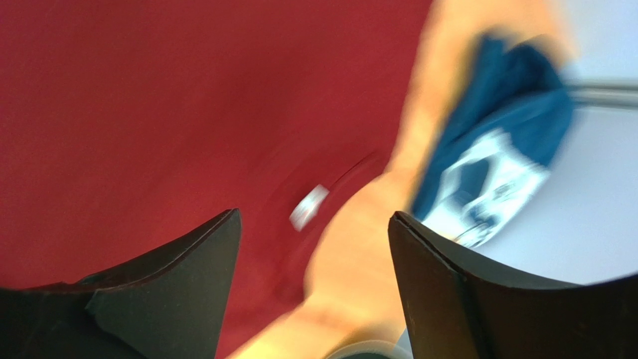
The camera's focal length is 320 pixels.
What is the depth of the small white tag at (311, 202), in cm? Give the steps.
Actual size ~ 4.3 cm
Opposite edges: (292, 225), (325, 188)
Size in pixels = sqrt((325 - 292)**2 + (225 - 188)**2) = 50 px
Depth = focal length * actual size / size in pixels = 320 * 4.3 / 50 = 27.5 cm
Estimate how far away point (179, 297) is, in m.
0.083
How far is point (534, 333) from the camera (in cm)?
5.4
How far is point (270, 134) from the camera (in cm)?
24.4
